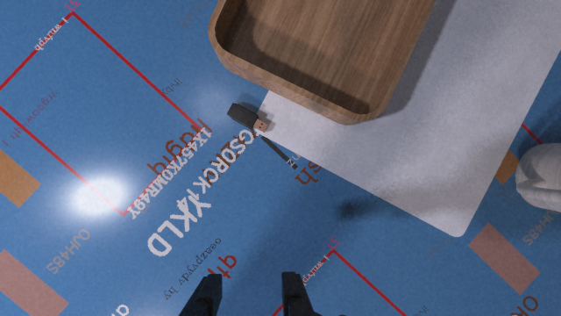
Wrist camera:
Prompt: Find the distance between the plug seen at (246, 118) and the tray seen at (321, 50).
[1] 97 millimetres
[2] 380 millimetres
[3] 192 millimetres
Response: [1] 97 millimetres

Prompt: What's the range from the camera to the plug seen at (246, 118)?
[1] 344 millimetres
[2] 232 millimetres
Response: [2] 232 millimetres

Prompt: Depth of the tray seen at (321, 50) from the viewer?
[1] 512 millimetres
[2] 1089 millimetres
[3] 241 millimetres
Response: [3] 241 millimetres

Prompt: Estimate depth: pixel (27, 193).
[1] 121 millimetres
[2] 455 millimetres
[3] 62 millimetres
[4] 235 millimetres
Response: [4] 235 millimetres

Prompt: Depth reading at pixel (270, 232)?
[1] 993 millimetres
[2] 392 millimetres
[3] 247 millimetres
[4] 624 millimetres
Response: [3] 247 millimetres

